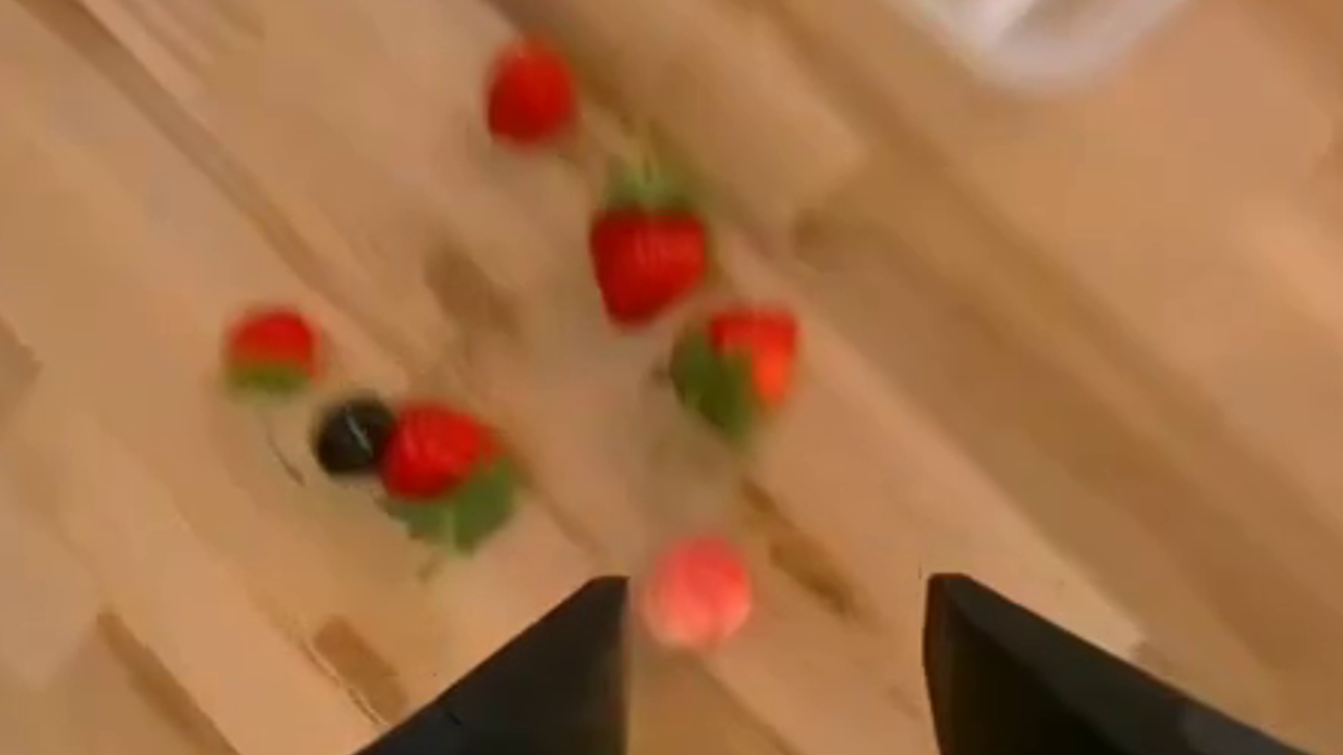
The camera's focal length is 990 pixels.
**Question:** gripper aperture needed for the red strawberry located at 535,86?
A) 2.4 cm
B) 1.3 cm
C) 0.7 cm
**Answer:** A

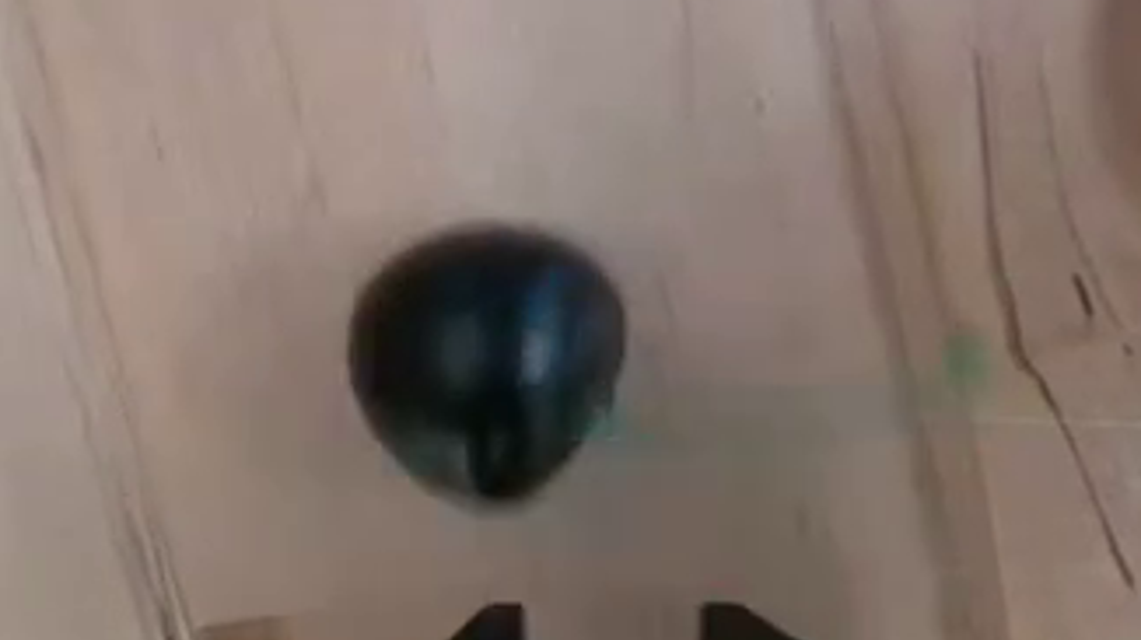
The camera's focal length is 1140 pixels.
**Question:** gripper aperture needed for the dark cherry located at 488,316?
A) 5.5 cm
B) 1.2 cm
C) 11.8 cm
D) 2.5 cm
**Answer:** D

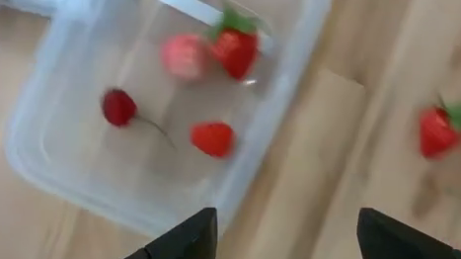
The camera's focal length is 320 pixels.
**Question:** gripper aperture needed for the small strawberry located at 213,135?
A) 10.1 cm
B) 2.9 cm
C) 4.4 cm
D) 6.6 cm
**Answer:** B

